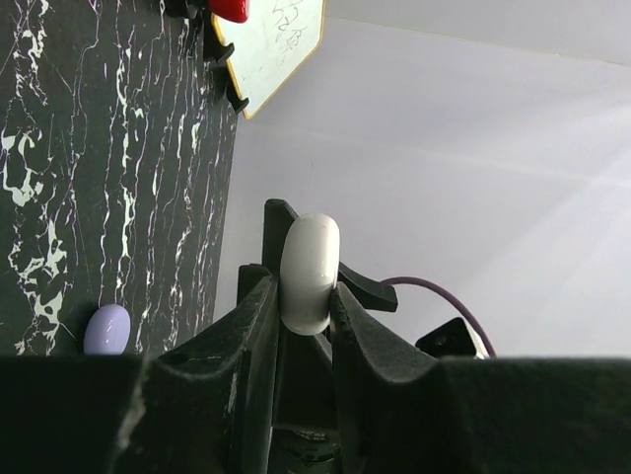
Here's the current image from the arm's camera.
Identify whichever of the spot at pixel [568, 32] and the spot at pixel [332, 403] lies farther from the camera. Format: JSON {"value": "spot at pixel [568, 32]"}
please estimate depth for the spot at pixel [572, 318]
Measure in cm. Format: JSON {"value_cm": 77.2}
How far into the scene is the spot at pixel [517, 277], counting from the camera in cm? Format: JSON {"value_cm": 77.1}
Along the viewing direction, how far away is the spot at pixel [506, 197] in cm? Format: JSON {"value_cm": 76.6}
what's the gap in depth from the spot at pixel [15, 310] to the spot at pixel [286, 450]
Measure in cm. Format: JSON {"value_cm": 4.0}
